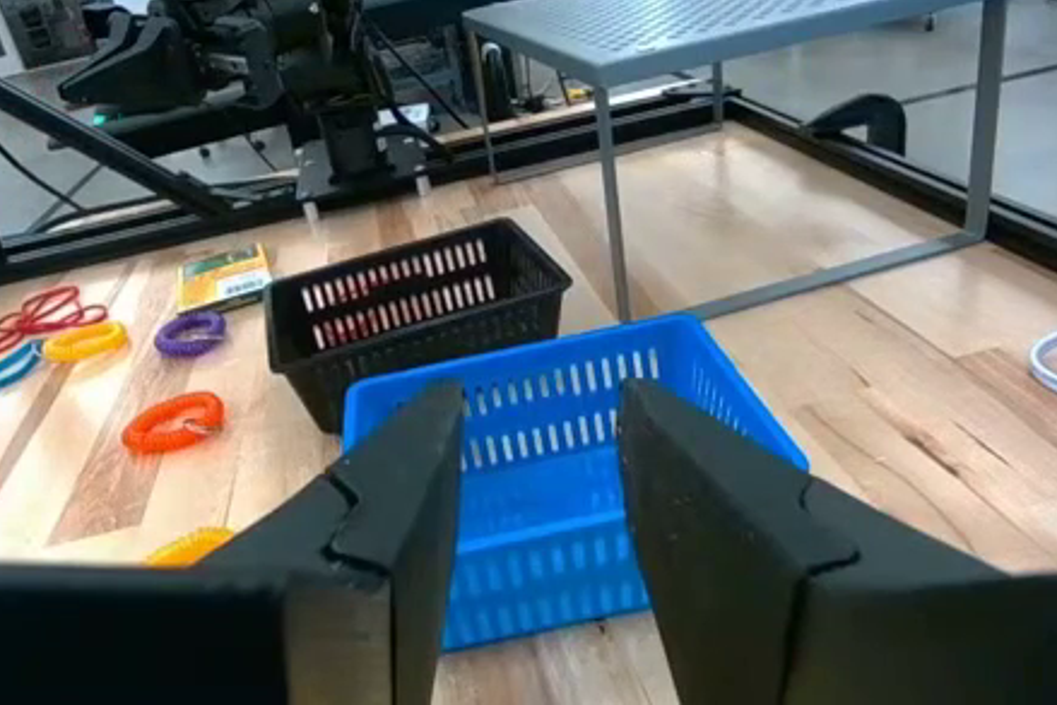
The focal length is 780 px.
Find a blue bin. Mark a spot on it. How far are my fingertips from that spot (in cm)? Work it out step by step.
Where the fingertips would meet: at (541, 408), depth ≈ 10.9 cm
Blue bin: at (586, 439), depth ≈ 35.1 cm
Ahead = object depth - fingertip depth = 35.1 - 10.9 = 24.2 cm
Right of the fingertips ≈ 4.4 cm
Down from the fingertips ≈ 5.5 cm
Straight-line distance = sqrt(ahead^2 + right^2 + down^2) = sqrt(24.2^2 + 4.4^2 + 5.5^2) = 25.2 cm
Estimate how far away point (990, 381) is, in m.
0.350
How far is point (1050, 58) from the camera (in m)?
3.218
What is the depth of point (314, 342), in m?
0.477
